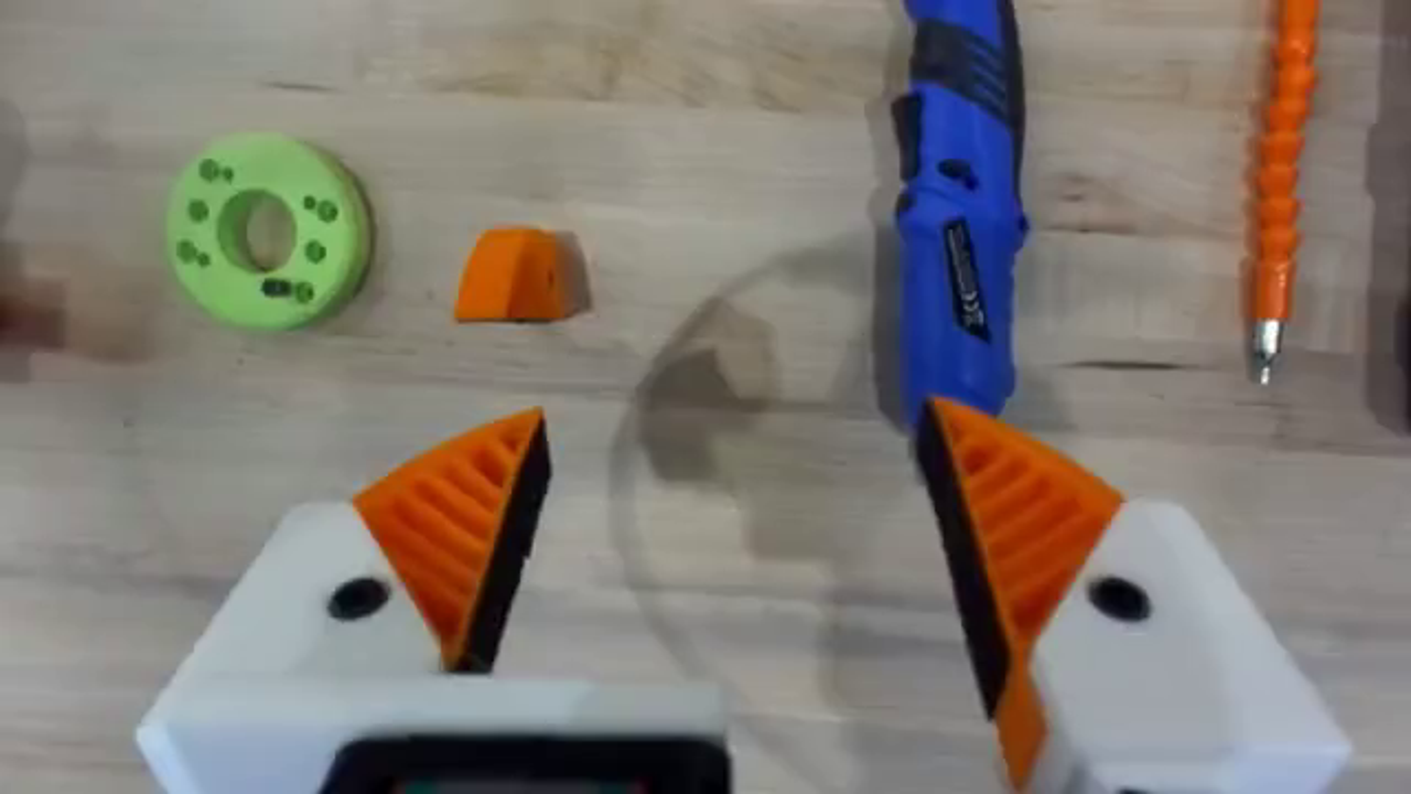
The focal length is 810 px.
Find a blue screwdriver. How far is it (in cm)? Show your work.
Position in the image: (957, 117)
Edges: (897, 213), (1021, 210)
Span in the image = sqrt((1021 - 897)**2 + (213 - 210)**2) = 124 px
Physical span ~ 5.0 cm
Depth = focal length * physical span / span in the image = 810 * 5.0 / 124 = 32.7 cm
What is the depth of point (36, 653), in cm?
40.8
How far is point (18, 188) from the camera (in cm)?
39.1
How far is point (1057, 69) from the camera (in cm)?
36.3
